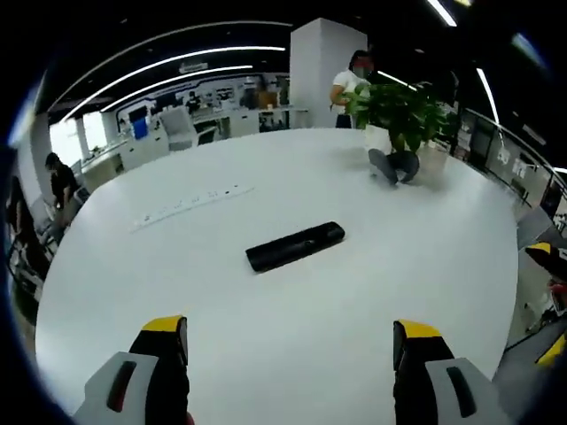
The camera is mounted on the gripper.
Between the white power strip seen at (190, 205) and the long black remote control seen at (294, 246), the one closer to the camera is the long black remote control.
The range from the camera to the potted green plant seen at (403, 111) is 38 centimetres.
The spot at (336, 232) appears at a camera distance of 29 centimetres.
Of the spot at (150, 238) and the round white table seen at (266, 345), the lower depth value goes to the round white table seen at (266, 345).
